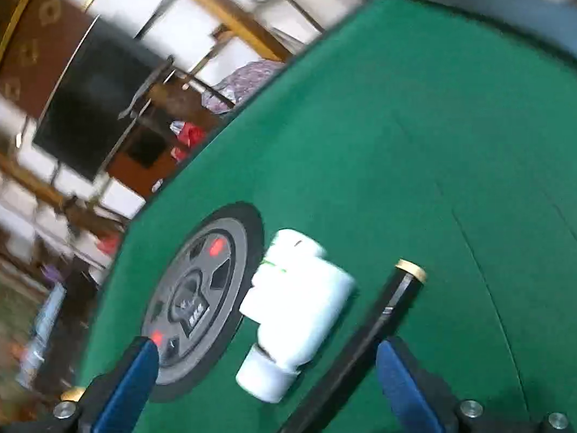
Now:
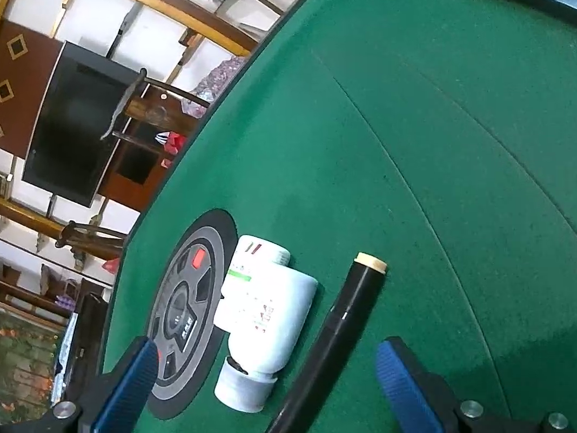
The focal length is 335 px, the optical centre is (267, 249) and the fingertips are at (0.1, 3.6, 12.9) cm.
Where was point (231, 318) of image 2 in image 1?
[261, 307]
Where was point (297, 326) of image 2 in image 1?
[330, 322]
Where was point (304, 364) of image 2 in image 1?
[334, 359]
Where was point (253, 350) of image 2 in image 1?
[283, 340]
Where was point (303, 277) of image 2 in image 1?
[343, 275]
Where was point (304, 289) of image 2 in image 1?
[343, 287]
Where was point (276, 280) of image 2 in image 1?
[317, 275]
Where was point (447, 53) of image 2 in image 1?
[493, 92]
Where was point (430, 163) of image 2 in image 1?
[471, 189]
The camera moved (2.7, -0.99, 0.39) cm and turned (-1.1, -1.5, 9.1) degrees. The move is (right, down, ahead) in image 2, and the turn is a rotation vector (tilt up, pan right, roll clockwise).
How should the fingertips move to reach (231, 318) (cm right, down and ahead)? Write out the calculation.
In image 1: (261, 307)
Lens distortion: small
With the camera's turn undone = (261, 307) rotated by (1.1, 1.5, -9.1) degrees = (278, 300)
Disparity in x = 278 - 231 = 47 px
Pixels from centre = 278 - 267 = 11 px
Depth = (focal length · move right - pixels from centre · move ahead) / disparity = (335 · 2.7 - 11 · 0.39) / 47 = (904.5 - 4.29) / 47 = 900.21 / 47 = 19.2 cm
Right of the camera = (x - centre x) · depth / focal length = (231 - 267) · 19.2 / 335 = -2.1 cm
Down from the camera = (y - centre y) · depth / focal length = (318 - 249) · 19.2 / 335 = 4.0 cm
From the fingertips = (right, down, depth) - fingertips = (-2.1, 4.0, 19.2) - (0.1, 3.6, 12.9) = (-2.2, 0.4, 6.3) cm
Would closing now pinch that exact spot? no
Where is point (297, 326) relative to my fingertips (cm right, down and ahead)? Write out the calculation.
In image 1: (330, 322)
Lens distortion: small
With the camera's turn undone = (330, 322) rotated by (1.1, 1.5, -9.1) degrees = (349, 304)
Disparity in x = 349 - 297 = 52 px
Pixels from centre = 349 - 267 = 82 px
Depth = (focal length · move right - pixels from centre · move ahead) / disparity = (335 · 2.7 - 82 · 0.39) / 52 = (904.5 - 31.98) / 52 = 872.52 / 52 = 16.8 cm
Right of the camera ≈ 1.6 cm
Down from the camera ≈ 4.0 cm
From the fingertips = (right, down, depth) - fingertips = (1.6, 4.0, 16.8) - (0.1, 3.6, 12.9) = (1.5, 0.4, 3.9) cm
Would closing now pinch that exact spot? no
